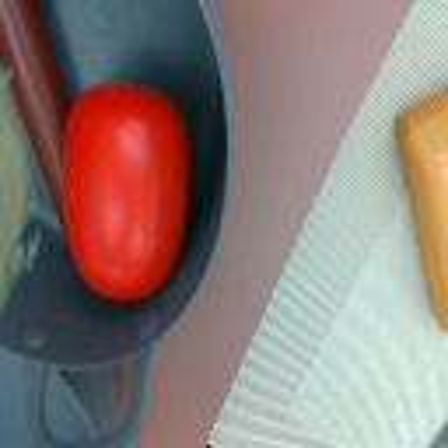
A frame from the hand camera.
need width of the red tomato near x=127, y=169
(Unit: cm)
~4.5 centimetres

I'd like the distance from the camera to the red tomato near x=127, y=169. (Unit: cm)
~15.1 centimetres

